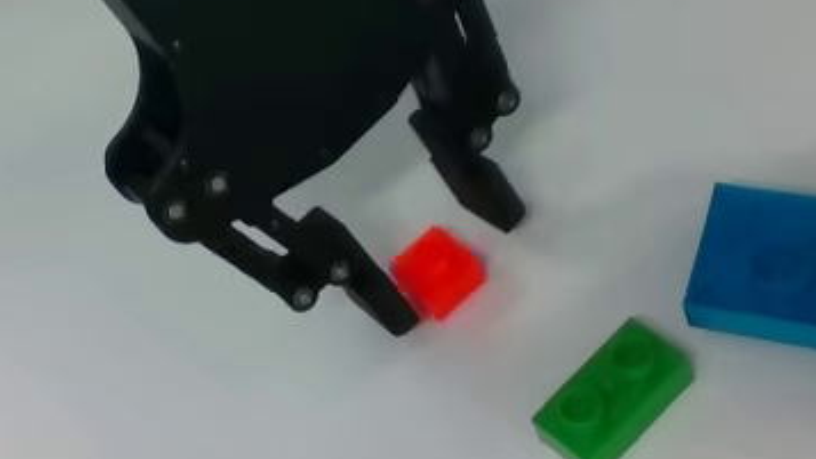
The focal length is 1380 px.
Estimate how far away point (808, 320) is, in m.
0.28
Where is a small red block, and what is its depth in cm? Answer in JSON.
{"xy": [437, 270], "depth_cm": 31.8}
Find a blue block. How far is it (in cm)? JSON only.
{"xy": [782, 256], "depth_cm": 28.7}
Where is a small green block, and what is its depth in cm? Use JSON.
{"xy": [613, 396], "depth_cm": 28.4}
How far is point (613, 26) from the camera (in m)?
0.35
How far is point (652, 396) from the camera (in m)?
0.28
